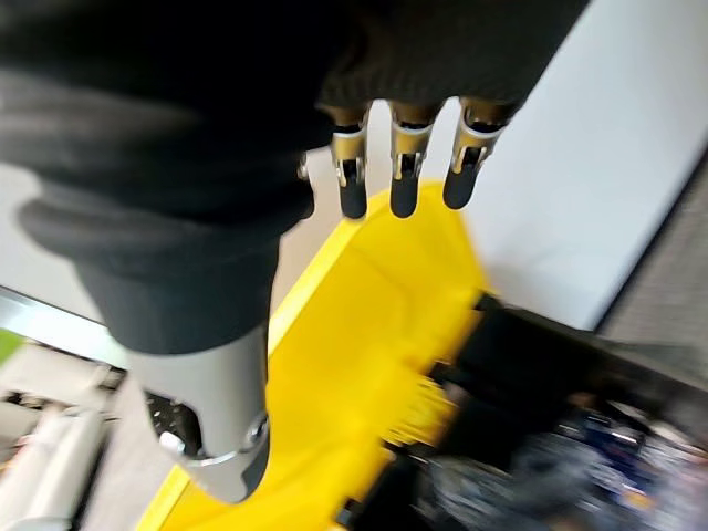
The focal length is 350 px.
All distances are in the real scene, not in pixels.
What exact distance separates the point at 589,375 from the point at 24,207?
33.1 cm

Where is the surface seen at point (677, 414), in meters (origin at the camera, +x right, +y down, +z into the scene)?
(0.220, 0.086, 0.221)

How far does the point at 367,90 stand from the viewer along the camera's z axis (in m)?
0.067

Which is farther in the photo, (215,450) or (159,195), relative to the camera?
(215,450)

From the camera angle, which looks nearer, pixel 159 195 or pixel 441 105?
pixel 159 195

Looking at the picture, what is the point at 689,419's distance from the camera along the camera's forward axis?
21.6cm

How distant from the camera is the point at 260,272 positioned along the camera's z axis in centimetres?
6.5

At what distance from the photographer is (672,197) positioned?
560mm

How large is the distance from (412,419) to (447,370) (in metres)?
0.061

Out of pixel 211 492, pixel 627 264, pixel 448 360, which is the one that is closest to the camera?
pixel 211 492

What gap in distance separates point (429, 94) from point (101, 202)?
6.2 cm

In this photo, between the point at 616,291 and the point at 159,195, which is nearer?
the point at 159,195

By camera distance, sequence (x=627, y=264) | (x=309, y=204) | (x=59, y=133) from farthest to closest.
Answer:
(x=627, y=264), (x=309, y=204), (x=59, y=133)

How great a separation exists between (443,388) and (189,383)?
31.7 centimetres

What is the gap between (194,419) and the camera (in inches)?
3.08

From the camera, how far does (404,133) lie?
0.418ft

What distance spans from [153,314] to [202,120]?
3.4cm

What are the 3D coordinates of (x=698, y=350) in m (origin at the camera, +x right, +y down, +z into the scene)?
(0.545, 0.104, 0.516)

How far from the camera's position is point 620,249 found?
1.730 feet

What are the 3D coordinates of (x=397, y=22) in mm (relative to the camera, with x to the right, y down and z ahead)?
(9, -40, 53)

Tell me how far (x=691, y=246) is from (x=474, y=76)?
77.6 cm

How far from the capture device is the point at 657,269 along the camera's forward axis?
596 mm

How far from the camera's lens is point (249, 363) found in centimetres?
7.4
